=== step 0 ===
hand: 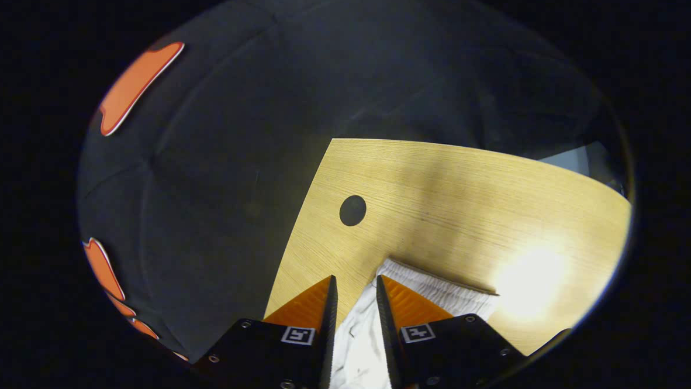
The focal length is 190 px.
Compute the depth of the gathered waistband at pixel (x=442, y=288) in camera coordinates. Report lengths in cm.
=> 16.6
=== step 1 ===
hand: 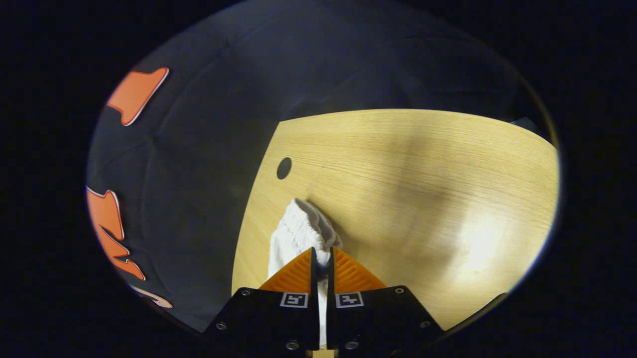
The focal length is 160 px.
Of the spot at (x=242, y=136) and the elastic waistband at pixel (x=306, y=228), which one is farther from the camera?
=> spot at (x=242, y=136)
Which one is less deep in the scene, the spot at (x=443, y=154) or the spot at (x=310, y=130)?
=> spot at (x=443, y=154)
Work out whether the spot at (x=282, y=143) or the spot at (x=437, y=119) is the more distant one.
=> spot at (x=282, y=143)
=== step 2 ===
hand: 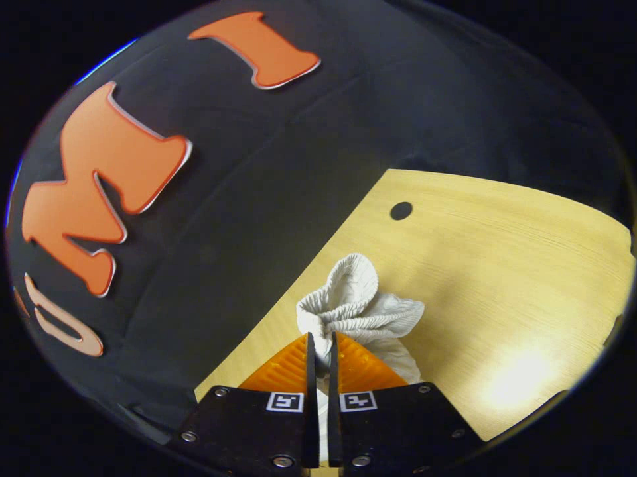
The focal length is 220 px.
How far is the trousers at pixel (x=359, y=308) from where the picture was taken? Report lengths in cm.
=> 15.7
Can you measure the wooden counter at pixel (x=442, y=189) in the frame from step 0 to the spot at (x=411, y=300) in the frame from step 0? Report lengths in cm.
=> 17.8
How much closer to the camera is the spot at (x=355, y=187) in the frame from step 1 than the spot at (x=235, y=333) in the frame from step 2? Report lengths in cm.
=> 25.2
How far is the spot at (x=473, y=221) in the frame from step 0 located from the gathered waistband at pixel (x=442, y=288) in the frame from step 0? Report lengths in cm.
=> 9.7
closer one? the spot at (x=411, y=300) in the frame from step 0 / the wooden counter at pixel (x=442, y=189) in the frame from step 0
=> spot at (x=411, y=300) in the frame from step 0
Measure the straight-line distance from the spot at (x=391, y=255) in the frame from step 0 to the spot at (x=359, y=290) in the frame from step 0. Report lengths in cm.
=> 7.9
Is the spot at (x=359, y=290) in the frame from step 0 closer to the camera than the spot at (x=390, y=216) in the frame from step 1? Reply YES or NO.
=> NO
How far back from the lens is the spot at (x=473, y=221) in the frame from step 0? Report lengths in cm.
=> 18.4
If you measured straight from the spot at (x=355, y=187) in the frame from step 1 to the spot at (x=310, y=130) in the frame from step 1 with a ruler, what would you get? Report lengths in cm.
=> 19.2
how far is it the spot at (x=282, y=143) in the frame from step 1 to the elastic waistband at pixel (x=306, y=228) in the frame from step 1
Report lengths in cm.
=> 29.7
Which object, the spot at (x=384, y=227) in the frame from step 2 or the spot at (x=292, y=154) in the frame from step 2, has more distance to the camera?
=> spot at (x=384, y=227) in the frame from step 2
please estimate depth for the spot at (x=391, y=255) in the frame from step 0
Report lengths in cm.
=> 23.5
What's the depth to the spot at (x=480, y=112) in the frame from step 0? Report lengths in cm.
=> 44.2
